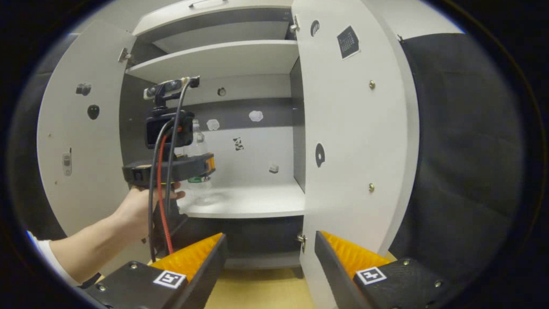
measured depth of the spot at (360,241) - 14.3 cm
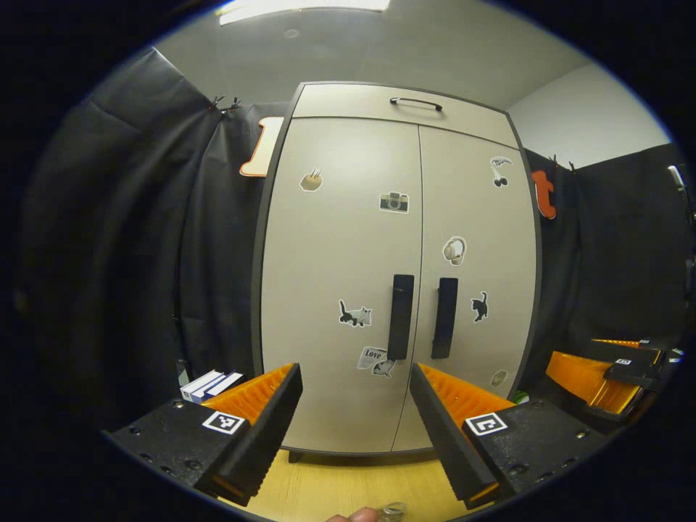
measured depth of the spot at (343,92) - 36.4 cm
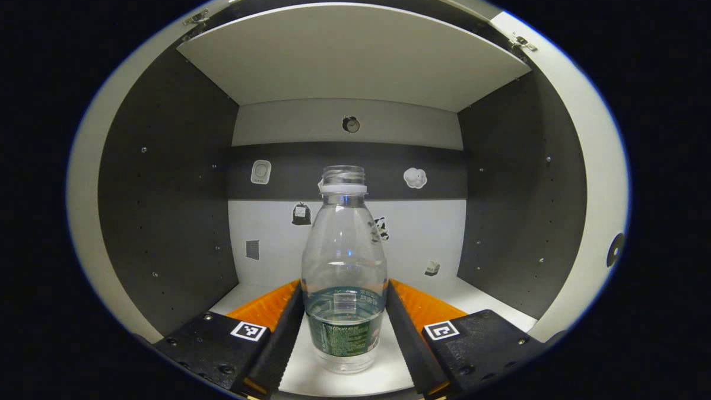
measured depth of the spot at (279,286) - 32.1 cm
